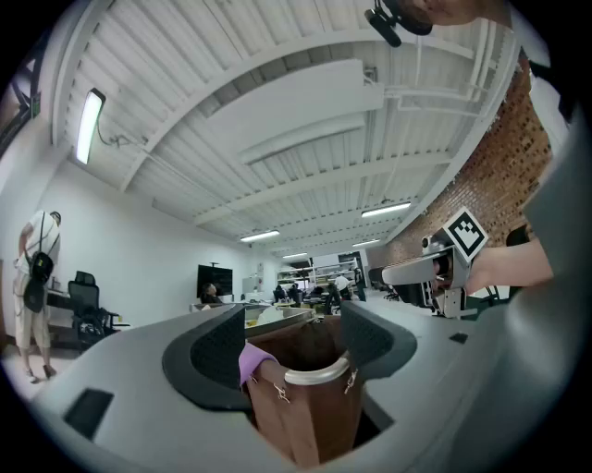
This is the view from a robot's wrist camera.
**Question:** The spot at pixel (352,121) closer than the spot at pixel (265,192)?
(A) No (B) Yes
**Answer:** B

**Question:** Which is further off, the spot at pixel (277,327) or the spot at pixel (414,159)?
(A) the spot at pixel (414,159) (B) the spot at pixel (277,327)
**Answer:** A

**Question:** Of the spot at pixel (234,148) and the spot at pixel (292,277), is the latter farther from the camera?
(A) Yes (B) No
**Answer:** A

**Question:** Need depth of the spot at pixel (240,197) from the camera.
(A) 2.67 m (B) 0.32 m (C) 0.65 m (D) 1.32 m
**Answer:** A

